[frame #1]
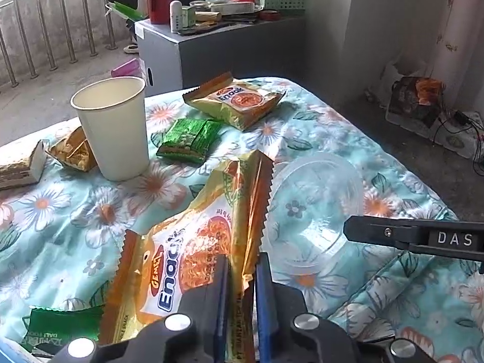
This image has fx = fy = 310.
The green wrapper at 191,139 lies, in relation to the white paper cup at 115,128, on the right side of it in the image.
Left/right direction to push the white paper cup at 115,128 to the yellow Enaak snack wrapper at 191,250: right.
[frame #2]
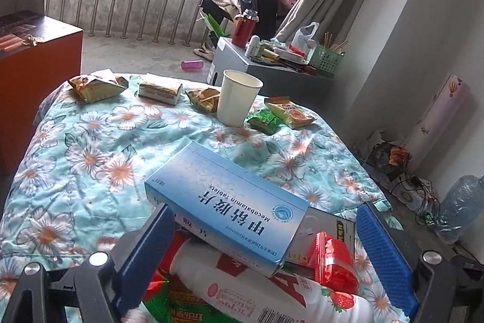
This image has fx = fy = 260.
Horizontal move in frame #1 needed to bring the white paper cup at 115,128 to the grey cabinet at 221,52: right.
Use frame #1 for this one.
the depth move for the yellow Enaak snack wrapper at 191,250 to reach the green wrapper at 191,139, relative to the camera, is farther
